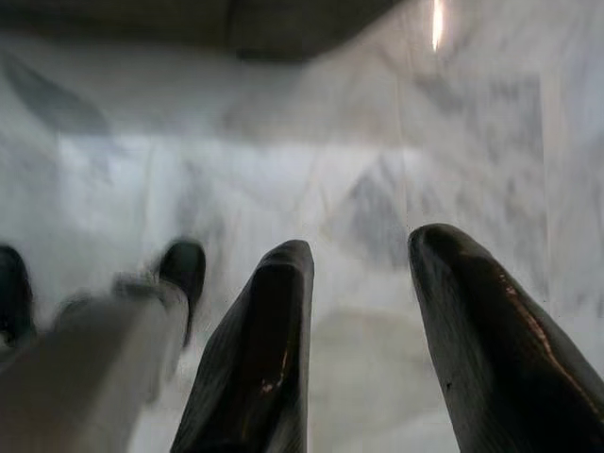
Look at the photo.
Please tell me the depth of the surface at <70, 185> as seen from the camera. Answer: Approximately 59.1 cm.
Please tell me the depth of the surface at <410, 57> as seen from the camera. Answer: Approximately 74.3 cm.
Please tell me the depth of the surface at <17, 252> as seen from the camera. Answer: Approximately 57.5 cm.
Please tell me the depth of the surface at <57, 171> as seen from the camera. Answer: Approximately 58.5 cm.
Please tell me the depth of the surface at <365, 112> as seen from the camera. Answer: Approximately 71.9 cm.
Please tell me the depth of the surface at <193, 215> as seen from the camera. Answer: Approximately 63.7 cm.
Give the depth of the surface at <173, 163> relative to the camera. Answer: Approximately 62.7 cm.
Between the surface at <70, 185> and the surface at <193, 215>, what's the distance? Answer: Approximately 19.1 cm.
